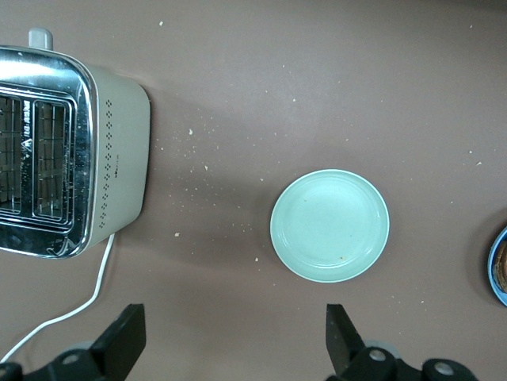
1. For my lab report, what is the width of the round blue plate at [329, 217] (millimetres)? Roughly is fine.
201
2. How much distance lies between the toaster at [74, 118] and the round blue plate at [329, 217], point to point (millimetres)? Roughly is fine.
404
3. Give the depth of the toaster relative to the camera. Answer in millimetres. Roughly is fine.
345
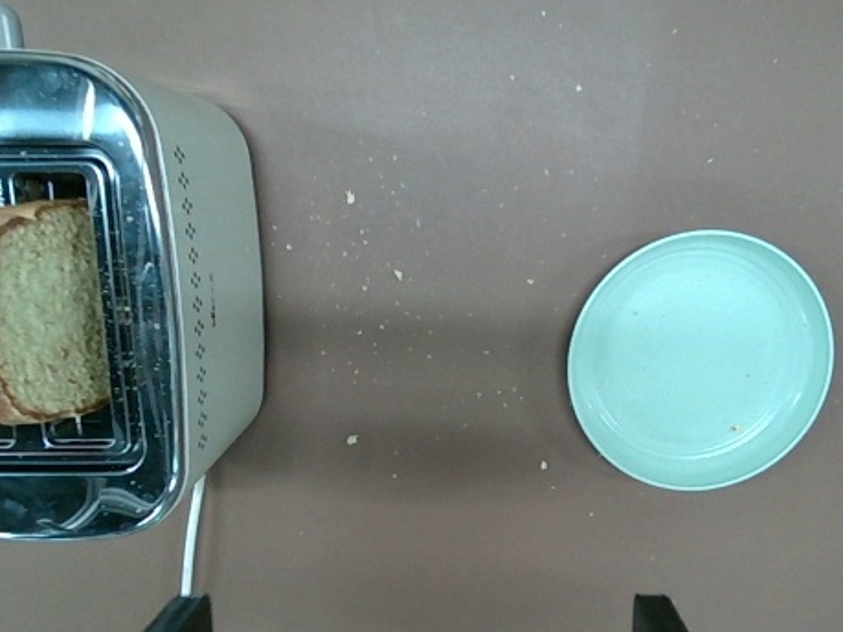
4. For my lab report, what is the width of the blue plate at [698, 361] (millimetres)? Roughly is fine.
200
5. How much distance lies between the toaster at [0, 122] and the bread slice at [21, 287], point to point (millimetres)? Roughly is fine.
80
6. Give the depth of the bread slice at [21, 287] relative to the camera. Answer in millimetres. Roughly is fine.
322
